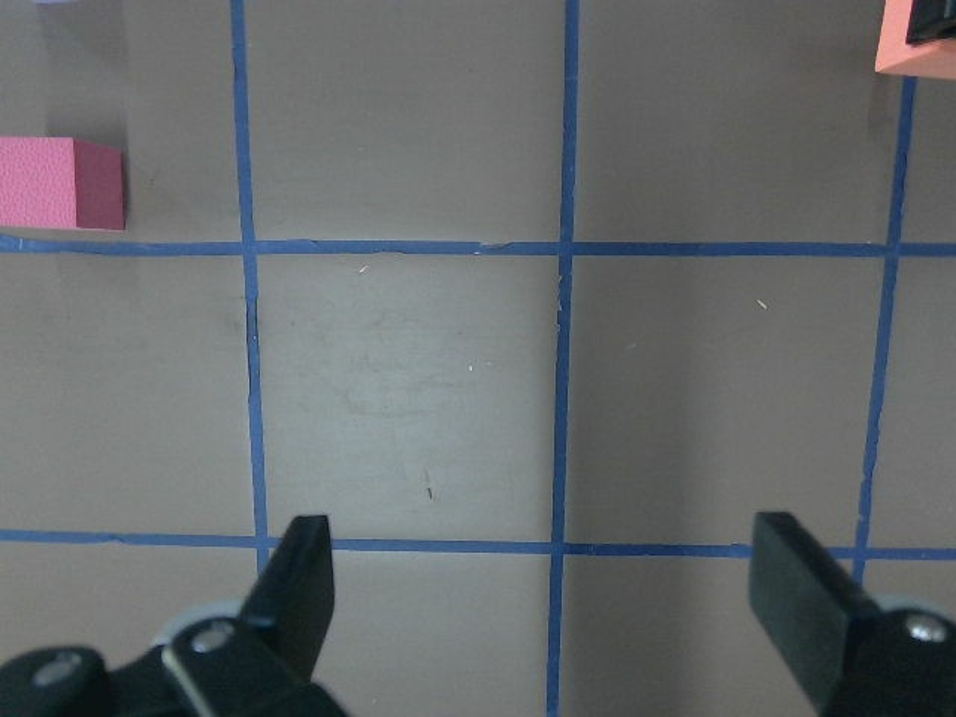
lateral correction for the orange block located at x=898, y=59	Right
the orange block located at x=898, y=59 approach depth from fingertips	31.0 cm
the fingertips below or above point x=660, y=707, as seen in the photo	Above
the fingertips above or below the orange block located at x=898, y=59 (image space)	Below
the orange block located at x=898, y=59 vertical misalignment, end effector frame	Up: 16.1 cm
